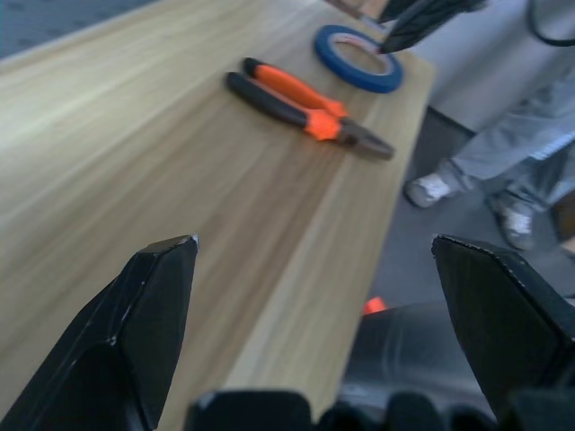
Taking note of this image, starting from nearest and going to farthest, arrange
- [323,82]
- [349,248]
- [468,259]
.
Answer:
[468,259] < [349,248] < [323,82]

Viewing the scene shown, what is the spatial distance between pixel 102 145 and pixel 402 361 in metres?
0.319

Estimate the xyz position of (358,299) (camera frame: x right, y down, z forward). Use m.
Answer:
(0.045, 0.053, 0.226)

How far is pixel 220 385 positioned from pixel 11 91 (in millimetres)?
225

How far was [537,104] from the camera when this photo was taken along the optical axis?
1081 mm

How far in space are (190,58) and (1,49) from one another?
0.135 m

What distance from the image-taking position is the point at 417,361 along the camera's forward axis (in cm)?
33.2

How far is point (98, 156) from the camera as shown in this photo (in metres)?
0.219

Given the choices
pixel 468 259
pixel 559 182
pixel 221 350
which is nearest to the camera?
pixel 468 259

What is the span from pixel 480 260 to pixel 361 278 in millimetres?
159

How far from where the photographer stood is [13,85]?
227 mm

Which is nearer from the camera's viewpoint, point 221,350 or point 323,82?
point 221,350

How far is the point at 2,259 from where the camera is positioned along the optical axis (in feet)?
0.547

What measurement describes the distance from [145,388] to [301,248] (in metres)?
0.172

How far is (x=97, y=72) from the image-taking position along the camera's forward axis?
26.1cm

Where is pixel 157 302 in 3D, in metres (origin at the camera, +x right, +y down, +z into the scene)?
(-0.027, 0.017, 0.072)

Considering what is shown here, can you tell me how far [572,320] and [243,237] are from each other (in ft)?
0.588

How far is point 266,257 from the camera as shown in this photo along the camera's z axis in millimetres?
220

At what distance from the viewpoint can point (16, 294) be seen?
161mm

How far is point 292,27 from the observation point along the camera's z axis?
1.375 feet

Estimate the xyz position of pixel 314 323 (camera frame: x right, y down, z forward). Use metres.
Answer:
(0.015, 0.062, 0.206)

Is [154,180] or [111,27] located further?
[111,27]

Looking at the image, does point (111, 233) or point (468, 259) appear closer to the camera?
point (468, 259)
